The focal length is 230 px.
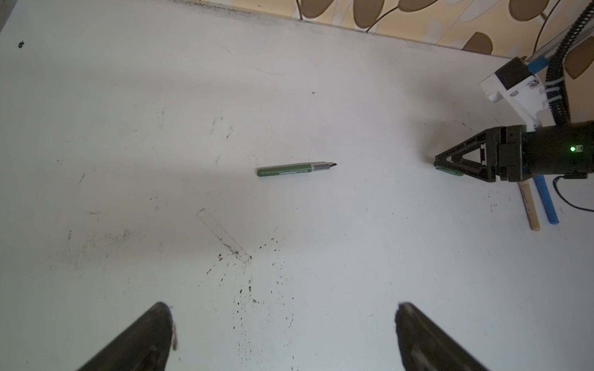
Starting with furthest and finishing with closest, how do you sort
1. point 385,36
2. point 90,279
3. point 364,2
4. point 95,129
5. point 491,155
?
point 385,36
point 364,2
point 491,155
point 95,129
point 90,279

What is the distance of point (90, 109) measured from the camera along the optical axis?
0.294 meters

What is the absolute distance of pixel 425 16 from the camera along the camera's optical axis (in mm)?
535

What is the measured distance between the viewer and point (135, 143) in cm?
29.3

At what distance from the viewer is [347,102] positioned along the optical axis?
42.1 centimetres

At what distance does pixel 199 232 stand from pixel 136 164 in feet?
0.391

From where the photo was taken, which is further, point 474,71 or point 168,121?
point 474,71

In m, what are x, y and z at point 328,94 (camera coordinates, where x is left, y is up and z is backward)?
(-0.056, 0.152, -0.416)

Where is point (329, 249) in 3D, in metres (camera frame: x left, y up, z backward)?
(-0.043, -0.080, -0.309)

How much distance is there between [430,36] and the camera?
578 millimetres

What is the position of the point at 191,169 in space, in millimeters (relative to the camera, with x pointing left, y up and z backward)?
(142, 20, -300)

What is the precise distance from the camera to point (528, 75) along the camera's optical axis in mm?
300

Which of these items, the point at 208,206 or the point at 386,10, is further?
the point at 386,10

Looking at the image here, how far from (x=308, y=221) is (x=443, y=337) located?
242 mm

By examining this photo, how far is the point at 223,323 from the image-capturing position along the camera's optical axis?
246 millimetres

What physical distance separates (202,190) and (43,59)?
0.291 meters

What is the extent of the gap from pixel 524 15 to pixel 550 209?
436mm

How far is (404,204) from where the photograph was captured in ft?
1.206

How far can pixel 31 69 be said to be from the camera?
0.962 feet

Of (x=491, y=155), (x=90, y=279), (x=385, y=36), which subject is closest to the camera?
(x=90, y=279)

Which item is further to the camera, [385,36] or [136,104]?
[385,36]

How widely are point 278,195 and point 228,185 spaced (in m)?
0.070

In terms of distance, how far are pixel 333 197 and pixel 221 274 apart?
18.1 cm
